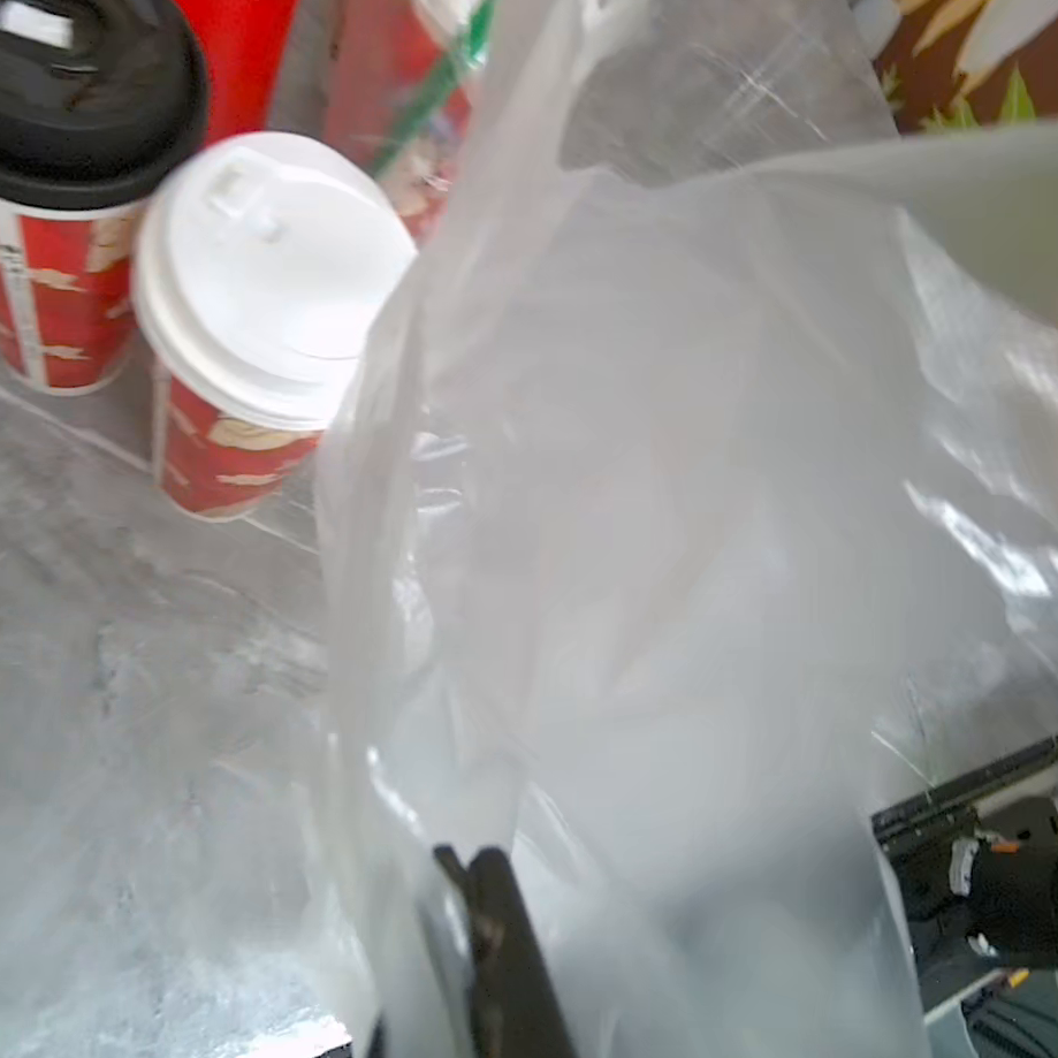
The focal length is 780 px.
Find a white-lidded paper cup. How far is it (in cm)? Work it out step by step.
Location: (265, 256)
Opposite edges: (135, 268), (352, 377)
Apparent size = sqrt((352 - 135)^2 + (377 - 268)^2) = 243 px
Physical size ≈ 6.6 cm
Distance from the camera = focal length * physical size / apparent size = 780 * 6.6 / 243 = 21.2 cm
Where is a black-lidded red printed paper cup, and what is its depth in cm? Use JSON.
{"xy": [38, 46], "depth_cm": 21.3}
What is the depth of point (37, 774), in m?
0.313
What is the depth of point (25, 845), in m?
0.305
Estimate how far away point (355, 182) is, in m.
0.244
